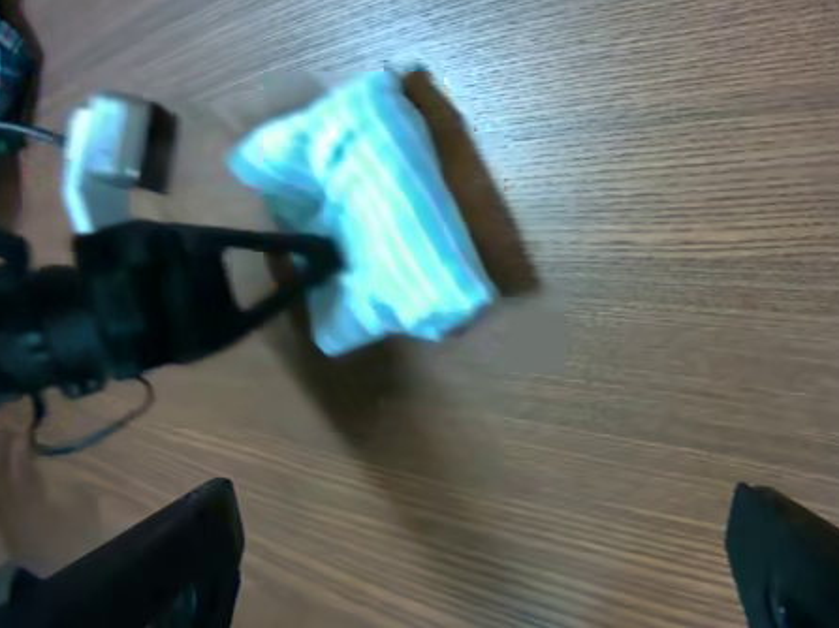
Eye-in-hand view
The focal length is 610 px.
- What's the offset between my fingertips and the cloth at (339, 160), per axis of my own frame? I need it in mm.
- left 76 millimeters / up 7 millimeters / forward 213 millimeters
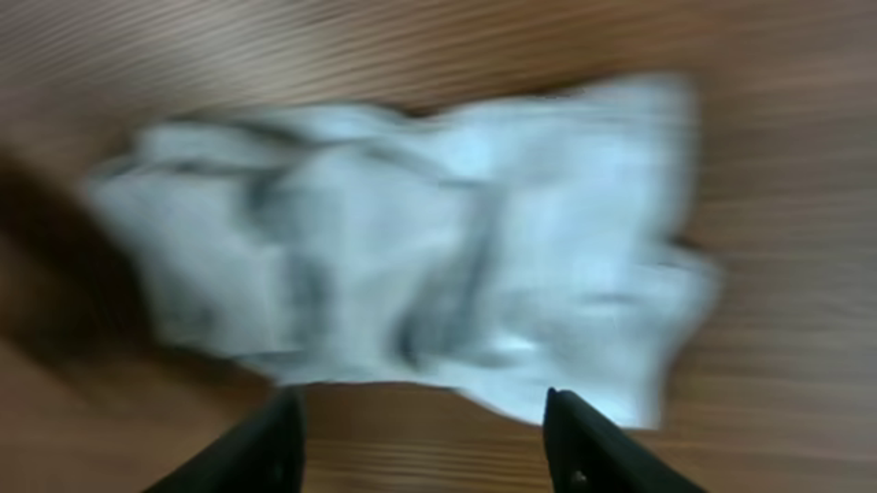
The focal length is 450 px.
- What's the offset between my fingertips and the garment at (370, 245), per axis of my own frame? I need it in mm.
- left 22 millimeters / up 7 millimeters / forward 69 millimeters
